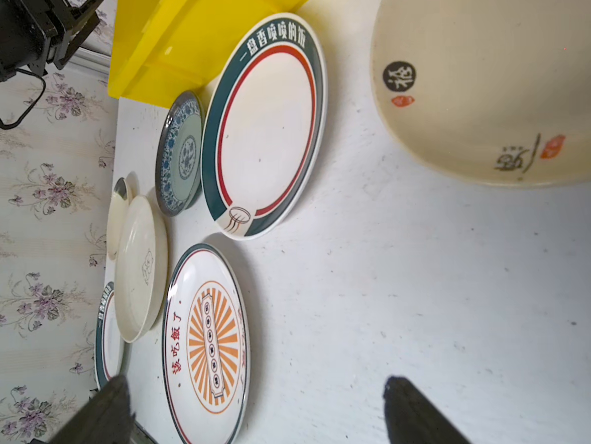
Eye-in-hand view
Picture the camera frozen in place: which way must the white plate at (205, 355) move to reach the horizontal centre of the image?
right
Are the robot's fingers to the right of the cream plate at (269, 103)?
no
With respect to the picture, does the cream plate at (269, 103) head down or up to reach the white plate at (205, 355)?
down
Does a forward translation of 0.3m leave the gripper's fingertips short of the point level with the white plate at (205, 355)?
no
